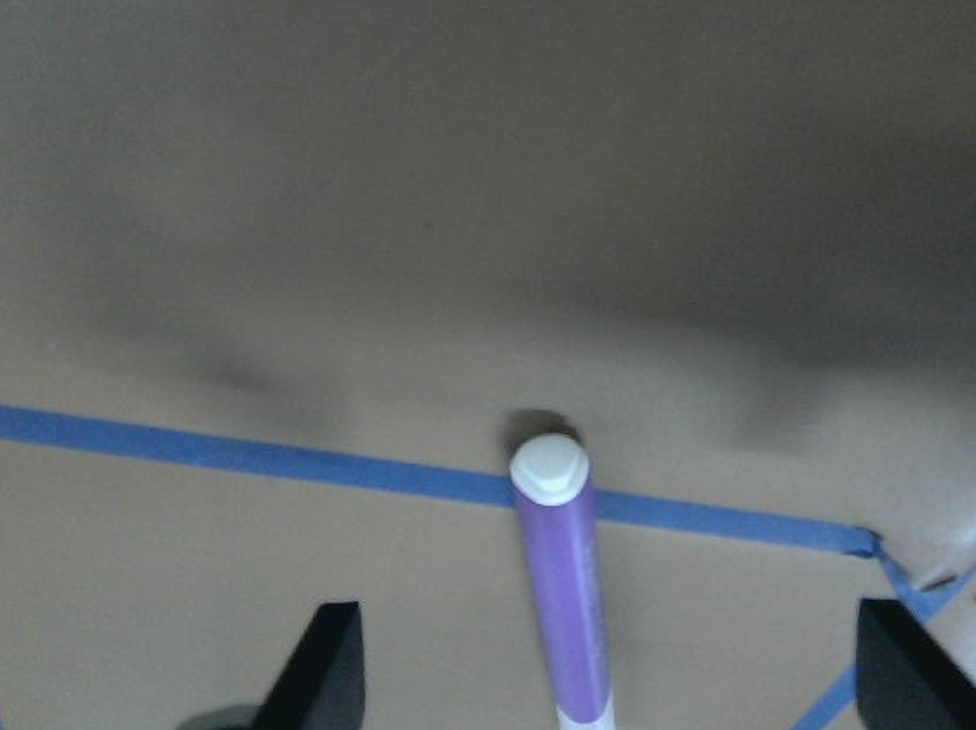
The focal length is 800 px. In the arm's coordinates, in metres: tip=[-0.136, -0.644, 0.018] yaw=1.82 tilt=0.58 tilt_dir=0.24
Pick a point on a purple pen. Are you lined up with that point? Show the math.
Purple pen: at (552, 480)
Where the gripper would land: (606, 506)
Error right in the image ≈ -0.012 m
Error up in the image ≈ 0.022 m
Image right, in the arm's axes = (cos(yaw), sin(yaw)) = (cos(1.82), sin(1.82)) = (-0.247, 0.969)
Image up, in the arm's axes = (-sin(yaw), cos(yaw)) = (-0.969, -0.247)
Move = error right · image right + error up · image up = -0.012 · (-0.247, 0.969) + 0.022 · (-0.969, -0.247) = (-0.018, -0.017) m
New position = tip + move = (-0.136, -0.644) + (-0.018, -0.017) = (-0.154, -0.661) m
Length of the move = √((-0.018)² + (-0.017)²) = 0.025 m
Lined up (within 0.02 m)? 0.025 ≥ 0.02, so no
